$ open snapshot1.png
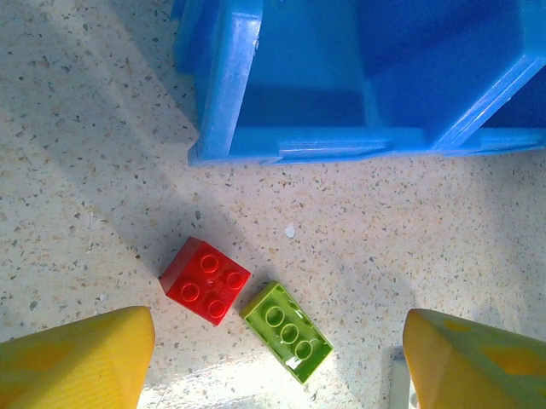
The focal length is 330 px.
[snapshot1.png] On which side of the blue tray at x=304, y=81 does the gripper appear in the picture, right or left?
Left

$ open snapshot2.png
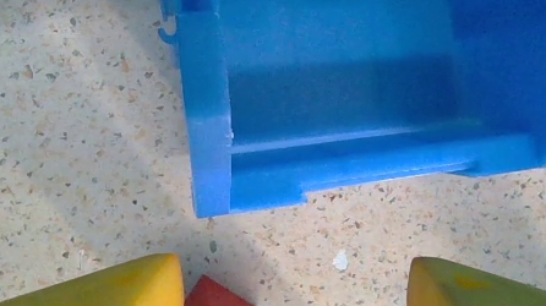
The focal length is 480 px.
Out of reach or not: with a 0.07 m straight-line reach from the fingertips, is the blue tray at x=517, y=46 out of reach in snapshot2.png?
Yes

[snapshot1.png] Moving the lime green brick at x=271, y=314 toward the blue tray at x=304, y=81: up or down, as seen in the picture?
Up

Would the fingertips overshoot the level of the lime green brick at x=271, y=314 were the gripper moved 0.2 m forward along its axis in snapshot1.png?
Yes

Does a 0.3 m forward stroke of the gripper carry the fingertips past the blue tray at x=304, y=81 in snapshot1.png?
Yes

